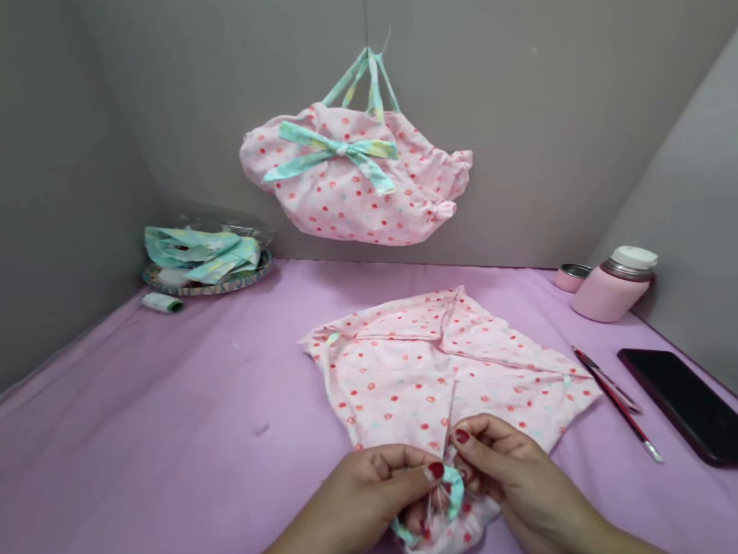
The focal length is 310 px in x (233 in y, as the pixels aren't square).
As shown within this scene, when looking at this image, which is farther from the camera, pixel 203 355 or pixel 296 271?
pixel 296 271

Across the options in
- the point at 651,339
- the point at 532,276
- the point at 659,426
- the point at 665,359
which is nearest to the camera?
the point at 659,426

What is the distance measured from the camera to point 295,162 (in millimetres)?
363

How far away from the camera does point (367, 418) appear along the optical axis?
12.44 inches

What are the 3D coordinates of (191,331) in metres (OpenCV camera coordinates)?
(-0.225, 0.093, 0.437)

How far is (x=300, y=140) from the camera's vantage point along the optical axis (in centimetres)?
34.6

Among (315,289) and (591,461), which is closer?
(591,461)

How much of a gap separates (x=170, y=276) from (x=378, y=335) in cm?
34.3

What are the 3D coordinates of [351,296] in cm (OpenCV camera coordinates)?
(-2.7, 4.1, 51.6)

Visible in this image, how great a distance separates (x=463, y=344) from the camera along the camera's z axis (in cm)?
39.9

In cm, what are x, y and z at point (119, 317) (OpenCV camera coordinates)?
(-32.9, 7.1, 46.4)

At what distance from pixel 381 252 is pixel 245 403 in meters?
0.394

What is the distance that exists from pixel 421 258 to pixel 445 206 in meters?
0.220

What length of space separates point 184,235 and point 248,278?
119 mm

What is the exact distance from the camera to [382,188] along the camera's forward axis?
1.060ft

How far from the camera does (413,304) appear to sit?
47.8cm

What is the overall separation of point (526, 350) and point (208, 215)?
1.871ft

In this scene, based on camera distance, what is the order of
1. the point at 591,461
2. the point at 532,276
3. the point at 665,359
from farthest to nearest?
1. the point at 532,276
2. the point at 665,359
3. the point at 591,461

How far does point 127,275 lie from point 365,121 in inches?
17.71

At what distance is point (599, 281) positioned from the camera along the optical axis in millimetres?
439

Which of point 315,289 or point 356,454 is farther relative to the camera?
point 315,289

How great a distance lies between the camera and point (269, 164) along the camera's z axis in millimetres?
397

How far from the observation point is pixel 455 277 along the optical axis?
0.583 m
